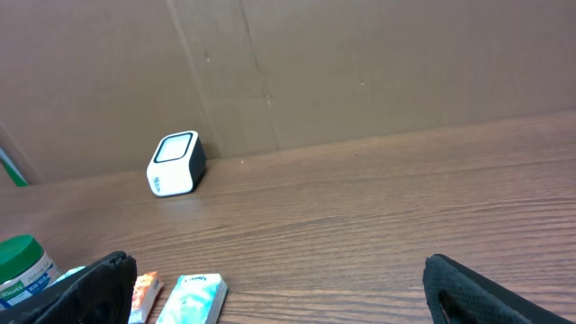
1. If you measured from the camera, how much farther would the spot at x=247, y=253 be than the spot at x=553, y=274? Roughly is fine.
~118 millimetres
2. The spot at x=119, y=110 and the spot at x=408, y=258: which one is nearer to the camera?
The spot at x=408, y=258
3. Tell me if the spot at x=208, y=103 is farther away than the spot at x=413, y=146. (Y/N)
Y
4. Please report the distance between the lens and the spot at x=33, y=42. Roughly is fine.
~654 millimetres
5. Estimate the real-world distance between the spot at x=247, y=253 and the spot at x=413, y=146. Roughly is fine.
~350 millimetres
6. Estimate how far the spot at x=33, y=42 lies from the spot at x=408, y=258 in the physical scene. Roughly is fine.
~863 millimetres
7. If you measured straight from the spot at x=119, y=110 to the spot at x=208, y=103 with a ruler, what would you get? Roughly is fine.
~236 millimetres
